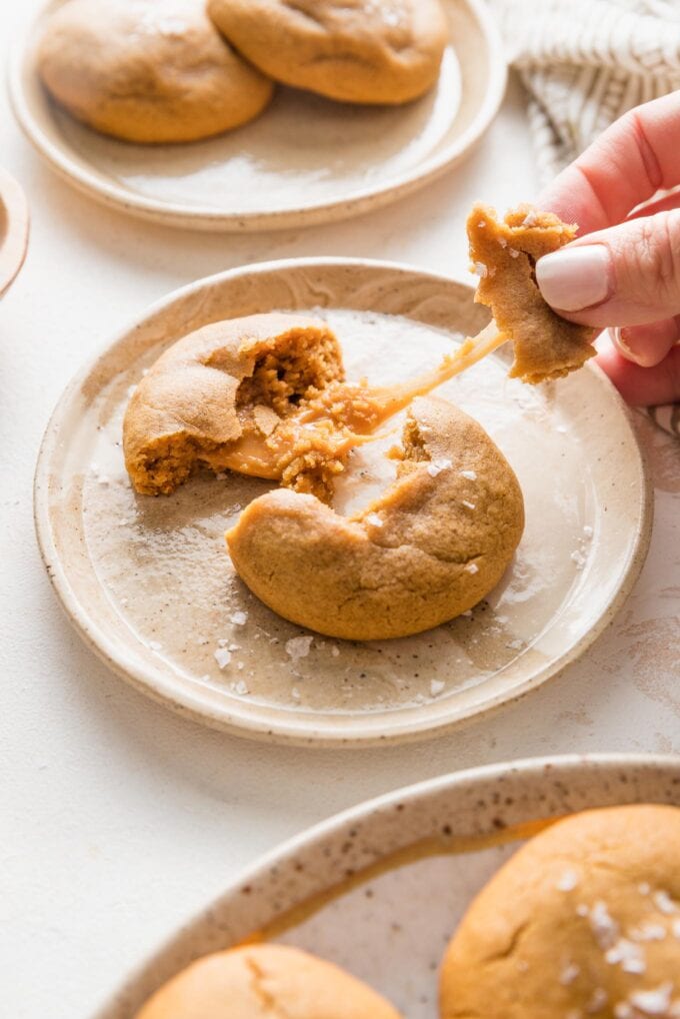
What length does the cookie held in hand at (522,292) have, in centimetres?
Looks like 4.4 cm.

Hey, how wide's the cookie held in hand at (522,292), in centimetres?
About 2.8 cm across.

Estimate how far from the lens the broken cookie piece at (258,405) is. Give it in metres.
Around 0.420 m.

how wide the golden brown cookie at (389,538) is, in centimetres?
6.8 cm

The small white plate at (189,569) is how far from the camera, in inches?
Looks like 15.6 in.

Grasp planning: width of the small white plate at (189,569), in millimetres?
Best guess: 152 mm.

